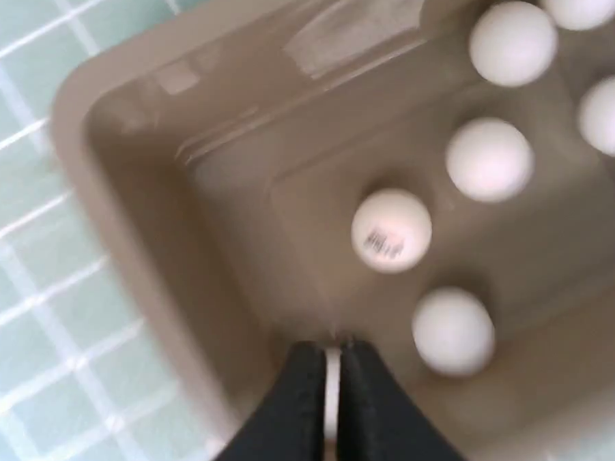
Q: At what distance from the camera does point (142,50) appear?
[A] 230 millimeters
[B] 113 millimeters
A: [A]
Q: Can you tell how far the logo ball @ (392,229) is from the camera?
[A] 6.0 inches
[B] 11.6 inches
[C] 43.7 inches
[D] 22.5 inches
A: [B]
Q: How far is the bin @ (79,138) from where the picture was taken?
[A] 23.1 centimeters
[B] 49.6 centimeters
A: [A]
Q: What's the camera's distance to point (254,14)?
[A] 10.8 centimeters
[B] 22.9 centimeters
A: [B]
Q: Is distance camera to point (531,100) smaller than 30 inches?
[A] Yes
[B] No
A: [A]
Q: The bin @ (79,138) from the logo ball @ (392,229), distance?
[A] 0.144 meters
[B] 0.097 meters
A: [A]
